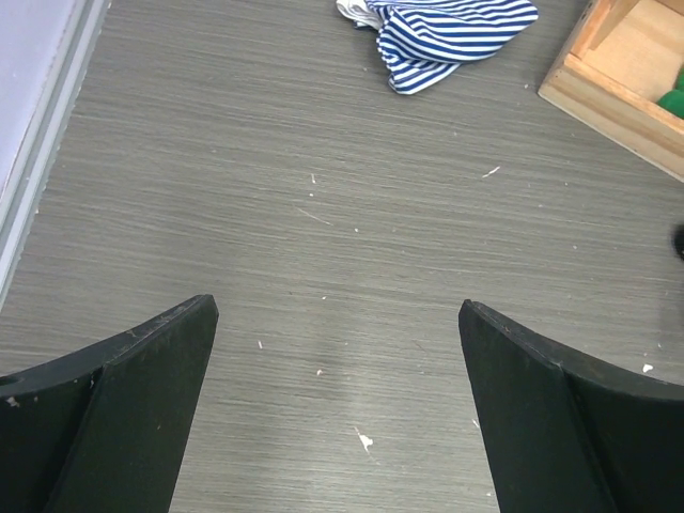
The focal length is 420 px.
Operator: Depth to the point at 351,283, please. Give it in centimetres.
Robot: 38.7
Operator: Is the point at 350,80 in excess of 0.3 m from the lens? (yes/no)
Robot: yes
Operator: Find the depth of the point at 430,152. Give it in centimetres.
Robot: 43.3
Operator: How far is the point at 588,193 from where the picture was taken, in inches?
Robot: 17.3
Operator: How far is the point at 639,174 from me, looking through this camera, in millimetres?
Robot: 454
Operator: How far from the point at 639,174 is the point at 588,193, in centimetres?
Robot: 7.0
